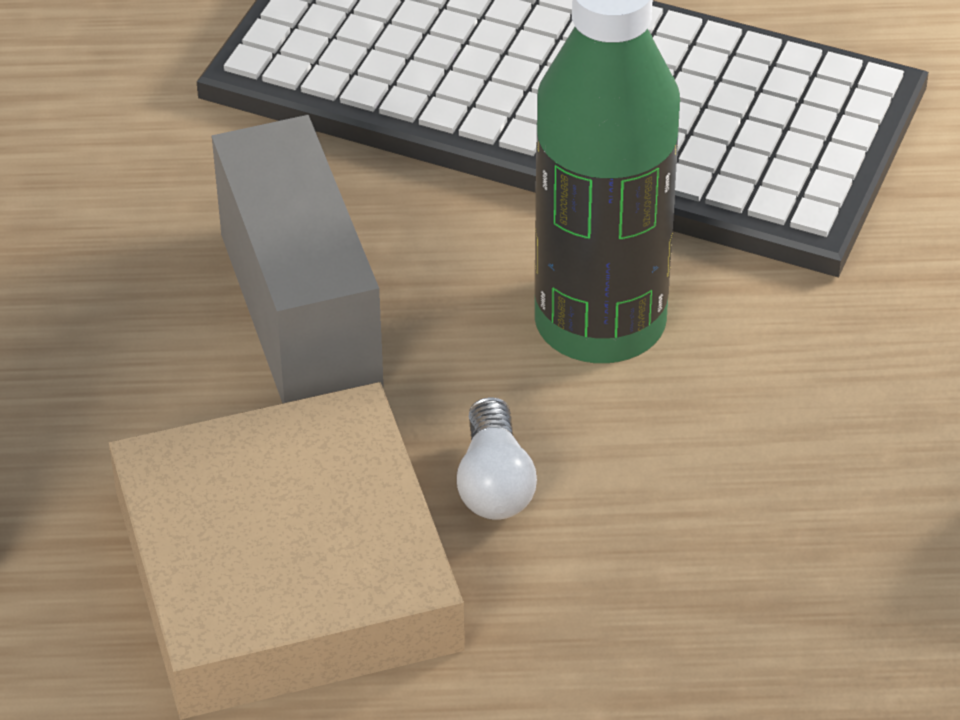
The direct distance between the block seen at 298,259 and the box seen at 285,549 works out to 0.130 meters.
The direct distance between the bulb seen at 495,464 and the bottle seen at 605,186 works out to 0.115 meters.
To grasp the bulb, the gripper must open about 0.026 meters.
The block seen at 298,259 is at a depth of 1.135 meters.
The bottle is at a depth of 1.102 meters.
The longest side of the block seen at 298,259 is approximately 0.120 meters.
